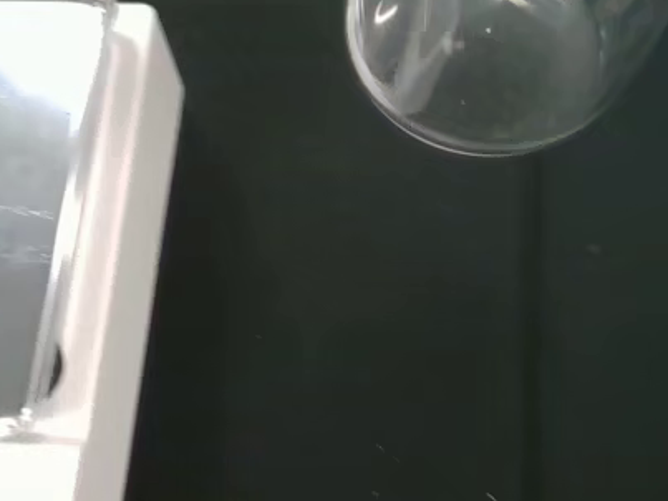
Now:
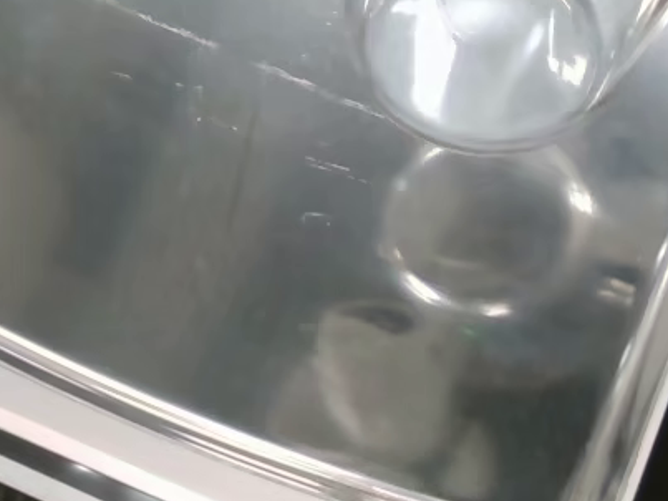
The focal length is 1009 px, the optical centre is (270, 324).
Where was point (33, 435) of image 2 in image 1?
out of view
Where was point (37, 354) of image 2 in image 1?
out of view
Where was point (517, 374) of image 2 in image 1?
out of view
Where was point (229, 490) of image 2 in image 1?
out of view
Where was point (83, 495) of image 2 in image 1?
out of view
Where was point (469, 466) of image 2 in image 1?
out of view
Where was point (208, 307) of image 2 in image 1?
out of view
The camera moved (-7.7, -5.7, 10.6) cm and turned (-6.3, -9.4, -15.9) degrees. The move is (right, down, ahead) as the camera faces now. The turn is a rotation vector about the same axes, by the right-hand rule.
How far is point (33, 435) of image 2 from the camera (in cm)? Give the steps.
In image 1: out of view, so can't triangulate
Estimated depth ≈ 23.2 cm
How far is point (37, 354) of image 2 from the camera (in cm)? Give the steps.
In image 1: out of view, so can't triangulate
Estimated depth ≈ 21.2 cm
